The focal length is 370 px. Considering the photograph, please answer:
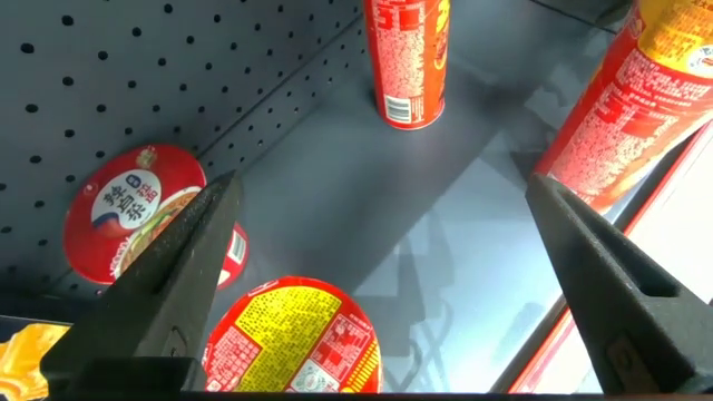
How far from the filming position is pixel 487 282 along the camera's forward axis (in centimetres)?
28.9

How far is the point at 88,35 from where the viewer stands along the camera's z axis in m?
0.20

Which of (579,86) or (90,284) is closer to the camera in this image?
(90,284)

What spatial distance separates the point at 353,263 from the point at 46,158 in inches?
8.81

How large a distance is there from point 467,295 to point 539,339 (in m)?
0.06

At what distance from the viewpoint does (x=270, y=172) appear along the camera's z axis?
1.182 ft

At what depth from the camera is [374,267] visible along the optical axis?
0.31 m

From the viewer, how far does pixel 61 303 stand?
279mm

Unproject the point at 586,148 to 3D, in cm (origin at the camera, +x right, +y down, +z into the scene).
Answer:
(15.6, -3.8, 24.4)

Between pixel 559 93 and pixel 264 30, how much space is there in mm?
289

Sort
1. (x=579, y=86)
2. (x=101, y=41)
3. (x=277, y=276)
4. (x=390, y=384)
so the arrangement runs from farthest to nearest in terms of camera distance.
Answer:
(x=579, y=86), (x=277, y=276), (x=390, y=384), (x=101, y=41)

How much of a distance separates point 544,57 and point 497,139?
12.5 centimetres

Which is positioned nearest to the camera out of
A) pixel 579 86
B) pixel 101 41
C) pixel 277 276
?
pixel 101 41

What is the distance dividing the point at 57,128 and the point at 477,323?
0.31 m

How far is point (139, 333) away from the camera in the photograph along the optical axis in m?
0.07

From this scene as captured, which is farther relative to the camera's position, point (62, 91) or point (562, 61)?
point (562, 61)

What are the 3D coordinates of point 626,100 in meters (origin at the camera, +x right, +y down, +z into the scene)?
(0.151, -0.058, 0.201)

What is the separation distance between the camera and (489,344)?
27.0 centimetres

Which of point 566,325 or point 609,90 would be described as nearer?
point 609,90

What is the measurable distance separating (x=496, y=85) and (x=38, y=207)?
0.40 m

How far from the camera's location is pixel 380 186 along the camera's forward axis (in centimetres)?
33.8

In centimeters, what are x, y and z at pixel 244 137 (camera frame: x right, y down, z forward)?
(-10.4, -6.3, 33.7)

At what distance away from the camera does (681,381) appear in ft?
0.21
